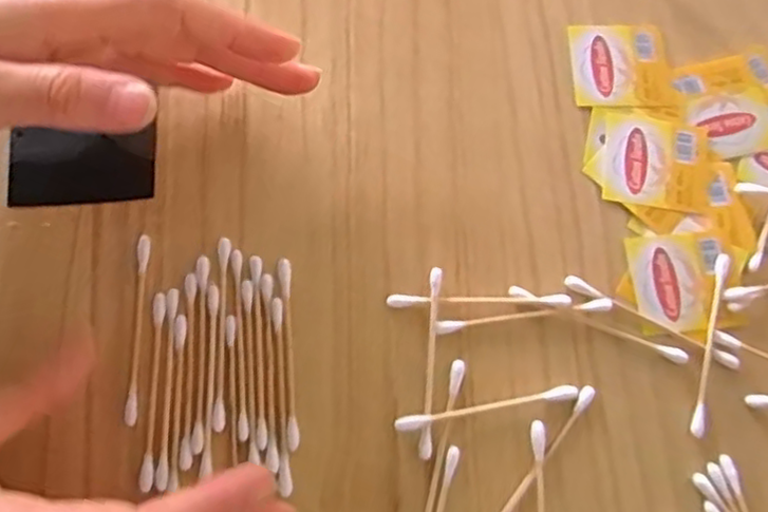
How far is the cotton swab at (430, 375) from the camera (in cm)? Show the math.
Edge pixels: (436, 266), (424, 461)
Actual span ~ 7.5 cm
Span in the image = sqrt((436 - 424)**2 + (461 - 266)**2) = 195 px
Focal length ~ 700 px
Depth = focal length * actual span / span in the image = 700 * 7.5 / 195 = 26.9 cm
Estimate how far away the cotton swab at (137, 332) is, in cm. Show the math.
Edge pixels: (145, 234), (131, 428)
Actual span ~ 7.5 cm
Span in the image = sqrt((145 - 131)**2 + (428 - 234)**2) = 195 px
Depth = focal length * actual span / span in the image = 700 * 7.5 / 195 = 26.9 cm
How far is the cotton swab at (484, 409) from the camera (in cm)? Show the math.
Edge pixels: (394, 427), (578, 391)
Actual span ~ 7.0 cm
Span in the image = sqrt((578 - 394)**2 + (427 - 391)**2) = 187 px
Depth = focal length * actual span / span in the image = 700 * 7.0 / 187 = 26.2 cm
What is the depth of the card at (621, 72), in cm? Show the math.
Edge pixels: (570, 67), (670, 67)
Actual span ~ 4.3 cm
Span in the image = 670 - 570 = 100 px
Depth = focal length * actual span / span in the image = 700 * 4.3 / 100 = 30.1 cm
